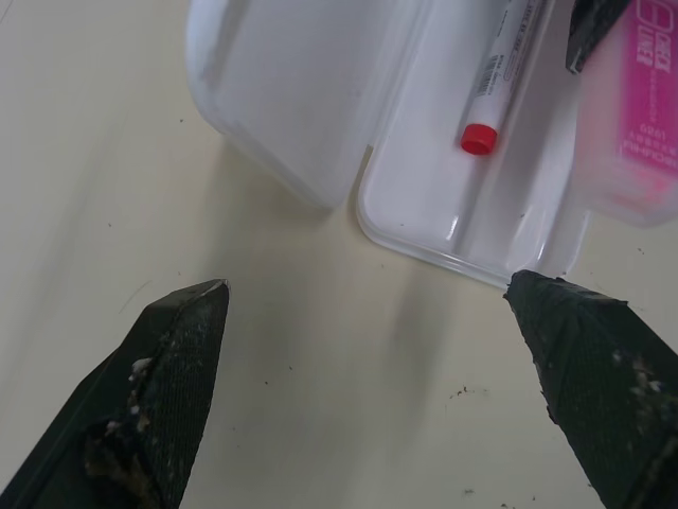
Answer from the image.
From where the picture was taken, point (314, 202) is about 155 millimetres away.
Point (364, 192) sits 173 millimetres from the camera.
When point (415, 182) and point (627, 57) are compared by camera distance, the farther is point (415, 182).
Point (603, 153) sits 102 millimetres from the camera.
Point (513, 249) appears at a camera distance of 167 millimetres.
